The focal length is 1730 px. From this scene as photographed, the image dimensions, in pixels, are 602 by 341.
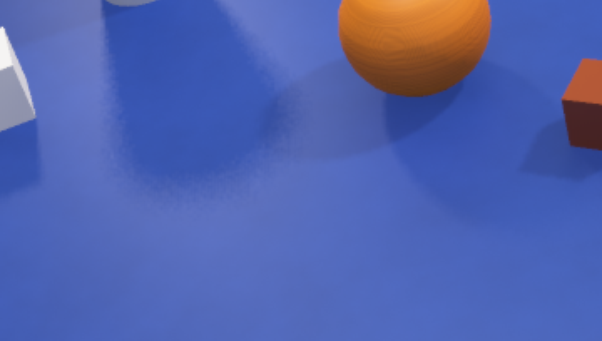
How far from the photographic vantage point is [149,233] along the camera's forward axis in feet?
2.945

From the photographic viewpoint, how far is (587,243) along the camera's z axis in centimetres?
81.9

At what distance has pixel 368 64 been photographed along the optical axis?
893mm

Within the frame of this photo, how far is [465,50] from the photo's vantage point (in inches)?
34.94

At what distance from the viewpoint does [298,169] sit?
906 mm

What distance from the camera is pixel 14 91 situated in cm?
97.9
